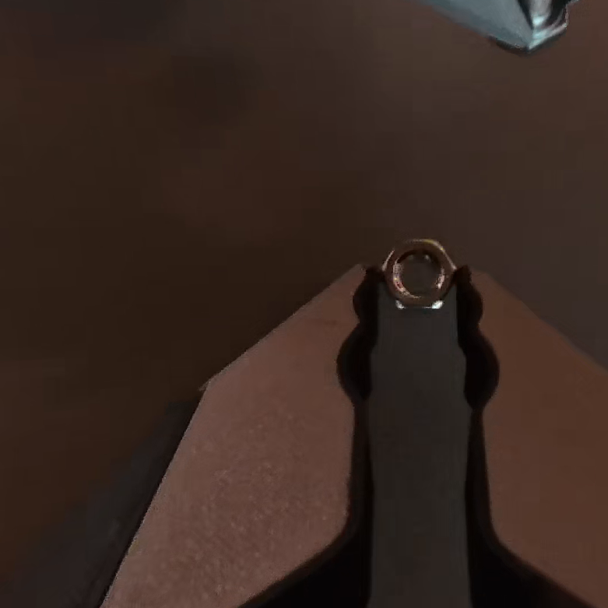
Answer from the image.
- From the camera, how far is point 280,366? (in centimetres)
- 10.4cm
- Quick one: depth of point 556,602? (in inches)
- 2.4in
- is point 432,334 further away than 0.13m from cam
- Yes
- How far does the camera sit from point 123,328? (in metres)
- 0.192m
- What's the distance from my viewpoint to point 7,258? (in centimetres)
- 20.4cm
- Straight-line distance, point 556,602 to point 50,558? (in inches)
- 2.2in
